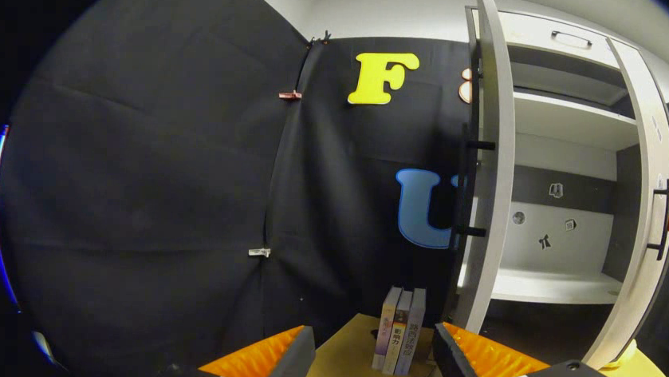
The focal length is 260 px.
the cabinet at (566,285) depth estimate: 365 mm.
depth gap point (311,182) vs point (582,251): 569 mm.
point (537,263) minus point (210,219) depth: -211 mm.
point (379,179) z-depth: 951 mm.
